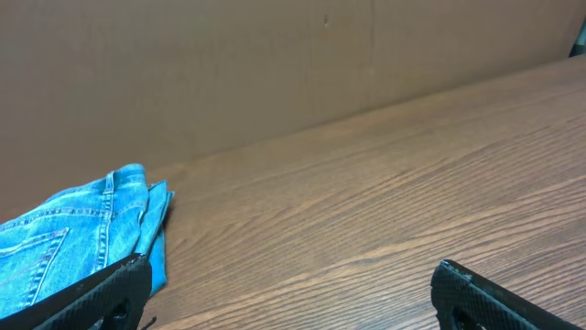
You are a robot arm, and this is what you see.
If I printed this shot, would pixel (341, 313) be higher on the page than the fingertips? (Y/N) N
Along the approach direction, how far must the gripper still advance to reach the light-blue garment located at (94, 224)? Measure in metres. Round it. about 0.22 m
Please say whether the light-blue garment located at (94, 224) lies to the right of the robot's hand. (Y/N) N
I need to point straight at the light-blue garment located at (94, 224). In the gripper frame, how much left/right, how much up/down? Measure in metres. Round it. left by 0.25 m, down by 0.15 m
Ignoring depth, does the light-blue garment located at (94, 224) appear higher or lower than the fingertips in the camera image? higher
